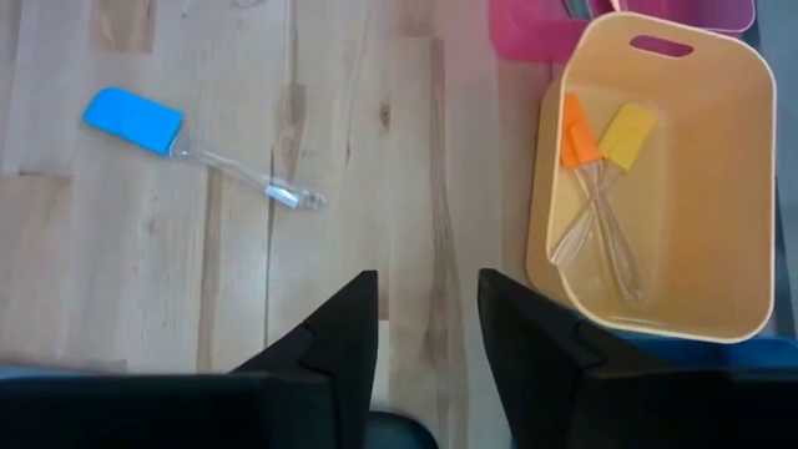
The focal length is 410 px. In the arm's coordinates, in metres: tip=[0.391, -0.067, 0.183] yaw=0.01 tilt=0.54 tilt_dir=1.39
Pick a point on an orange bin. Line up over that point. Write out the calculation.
Orange bin: pixel (660, 270)
Spot straight below the gripper: (382, 292)
Offset right in the image ≈ 0.223 m
Offset up in the image ≈ 0.018 m
Image right, in the arm's axes = (cos(yaw), sin(yaw)) = (cos(0.01), sin(0.01)) = (1.000, 0.010)
Image up, in the arm's axes = (-sin(yaw), cos(yaw)) = (-0.010, 1.000)
Move = offset right * image right + offset up * image up = 0.223 * (1.000, 0.010) + 0.018 * (-0.010, 1.000) = (0.223, 0.020) m
Goal = tip + move = (0.391, -0.067) + (0.223, 0.020) = (0.614, -0.047) m
Distance to move = sqrt(0.223^2 + 0.020^2) = 0.224 m
Lined up before moving (within 0.02 m)? 0.224 >= 0.02, so no
